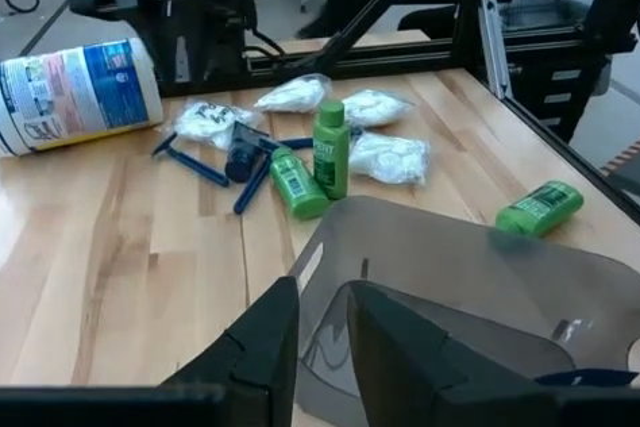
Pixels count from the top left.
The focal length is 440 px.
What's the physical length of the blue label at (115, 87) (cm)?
9.2 centimetres
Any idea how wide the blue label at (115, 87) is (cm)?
5.0 centimetres
